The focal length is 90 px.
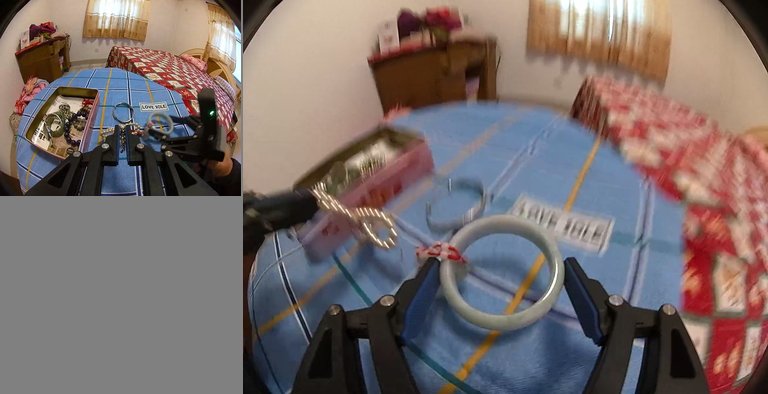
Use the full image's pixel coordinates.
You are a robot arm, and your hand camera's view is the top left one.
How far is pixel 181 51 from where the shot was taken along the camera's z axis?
71.87 inches

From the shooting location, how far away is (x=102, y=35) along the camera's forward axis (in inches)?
61.58

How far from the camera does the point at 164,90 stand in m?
0.327

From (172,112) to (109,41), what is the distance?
2.162m

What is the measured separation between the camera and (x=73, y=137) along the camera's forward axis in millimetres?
183

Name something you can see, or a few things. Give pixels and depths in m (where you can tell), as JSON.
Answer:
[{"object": "silver bangle", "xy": [123, 112]}, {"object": "red knot", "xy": [86, 101], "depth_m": 0.256}, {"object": "blue checked tablecloth", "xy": [117, 87], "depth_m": 0.335}, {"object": "pearl strand", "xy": [132, 128]}, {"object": "green bangle", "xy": [58, 128]}, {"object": "open tin", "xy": [90, 120], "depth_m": 0.185}]

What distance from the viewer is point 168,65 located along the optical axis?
765mm

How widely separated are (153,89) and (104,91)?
0.603ft

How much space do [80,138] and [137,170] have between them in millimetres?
141

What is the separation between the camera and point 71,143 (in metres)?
0.163

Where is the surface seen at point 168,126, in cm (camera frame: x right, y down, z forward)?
(13.1, 6.3, 22.8)

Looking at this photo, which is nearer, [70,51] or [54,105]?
[54,105]

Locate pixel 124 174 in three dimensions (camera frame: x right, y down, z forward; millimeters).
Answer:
(6, 134, 138)

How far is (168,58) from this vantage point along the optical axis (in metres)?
1.107

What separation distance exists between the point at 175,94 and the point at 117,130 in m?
0.301

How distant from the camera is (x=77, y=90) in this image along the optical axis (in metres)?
0.255

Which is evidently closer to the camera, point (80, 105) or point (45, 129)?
point (45, 129)

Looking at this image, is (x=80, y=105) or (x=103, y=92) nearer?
(x=80, y=105)
